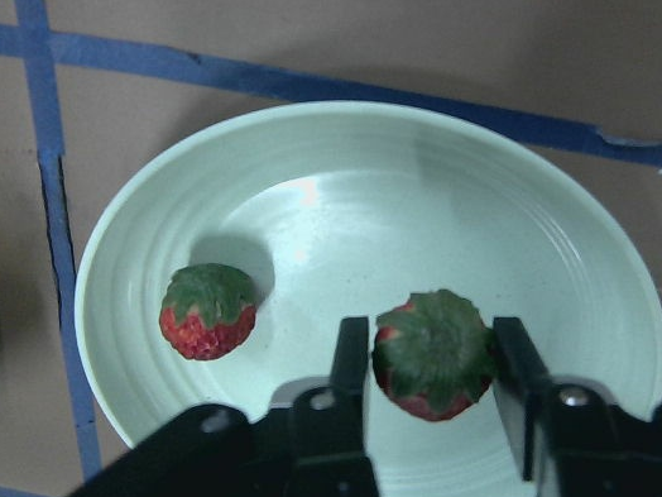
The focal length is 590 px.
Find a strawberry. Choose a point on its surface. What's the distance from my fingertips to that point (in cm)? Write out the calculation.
Where the fingertips would meet: pixel (432, 351), depth ≈ 15.9 cm
Strawberry: pixel (207, 316), depth ≈ 18.7 cm
Forward = object depth - fingertip depth = 18.7 - 15.9 = 2.8 cm
Right of the fingertips ≈ -6.9 cm
Down from the fingertips ≈ -0.4 cm
Total distance = √(forward² + right² + down²) = √(2.8² + (-6.9)² + (-0.4)²) = 7.5 cm
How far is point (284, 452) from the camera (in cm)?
10.1
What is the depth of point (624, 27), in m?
0.163
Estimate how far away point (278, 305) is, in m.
0.214
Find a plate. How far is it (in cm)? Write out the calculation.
Position in the image: (353, 206)
Edge pixels: (77, 281), (636, 251)
Apparent size = √((636 - 77)² + (281 - 251)²) = 560 px
Real size ≈ 17.1 cm
Distance = focal length · real size / apparent size = 590 · 17.1 / 560 = 18.0 cm
